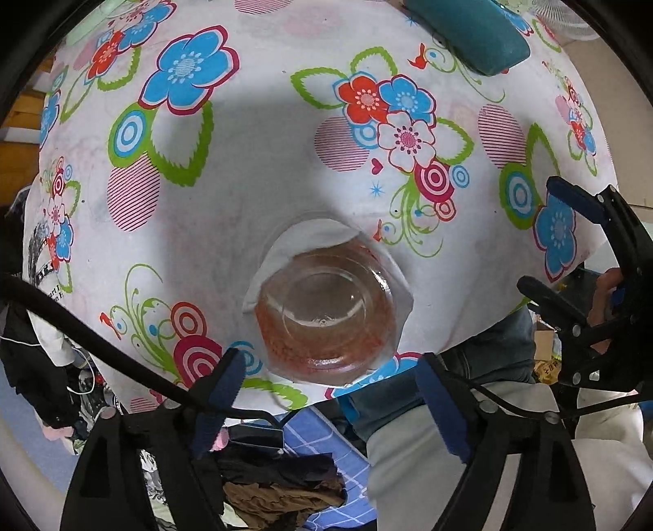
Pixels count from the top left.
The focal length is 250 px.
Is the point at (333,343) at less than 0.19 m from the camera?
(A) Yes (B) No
A
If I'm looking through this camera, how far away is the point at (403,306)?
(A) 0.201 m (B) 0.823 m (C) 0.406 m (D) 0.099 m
D
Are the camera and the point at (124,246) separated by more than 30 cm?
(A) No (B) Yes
A
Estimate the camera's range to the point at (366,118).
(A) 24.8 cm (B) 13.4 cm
B
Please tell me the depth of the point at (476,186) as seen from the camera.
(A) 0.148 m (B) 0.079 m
A
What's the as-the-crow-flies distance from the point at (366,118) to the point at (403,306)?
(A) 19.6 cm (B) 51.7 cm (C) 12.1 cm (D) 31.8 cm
C
